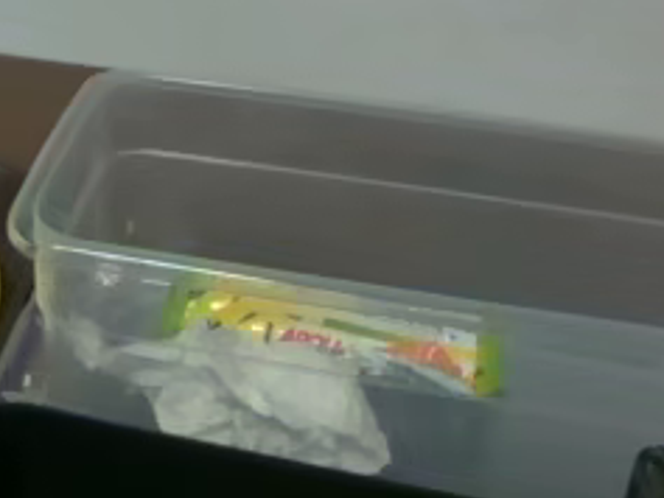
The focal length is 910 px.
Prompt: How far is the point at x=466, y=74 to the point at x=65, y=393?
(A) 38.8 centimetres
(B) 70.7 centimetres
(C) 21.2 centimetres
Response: (A)

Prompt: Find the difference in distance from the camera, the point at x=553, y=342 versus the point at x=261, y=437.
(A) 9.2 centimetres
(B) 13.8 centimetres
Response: (A)

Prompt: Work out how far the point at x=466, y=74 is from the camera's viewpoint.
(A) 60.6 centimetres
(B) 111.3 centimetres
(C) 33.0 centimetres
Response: (A)

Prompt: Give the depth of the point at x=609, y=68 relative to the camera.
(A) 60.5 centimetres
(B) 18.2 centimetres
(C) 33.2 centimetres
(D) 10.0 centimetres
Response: (A)

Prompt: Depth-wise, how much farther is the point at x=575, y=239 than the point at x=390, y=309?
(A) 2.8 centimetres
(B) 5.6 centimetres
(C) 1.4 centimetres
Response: (B)

